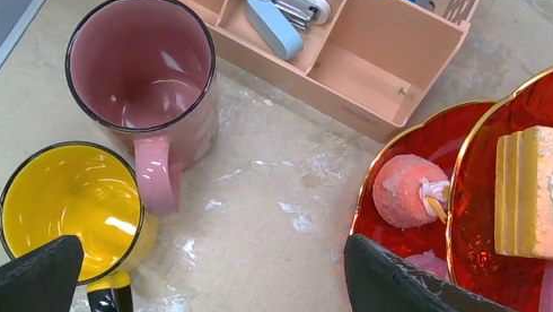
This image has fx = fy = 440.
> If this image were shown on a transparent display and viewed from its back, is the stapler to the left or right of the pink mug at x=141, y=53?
left
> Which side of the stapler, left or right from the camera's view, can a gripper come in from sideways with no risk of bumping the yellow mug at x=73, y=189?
right
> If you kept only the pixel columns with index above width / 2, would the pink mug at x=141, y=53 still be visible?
no
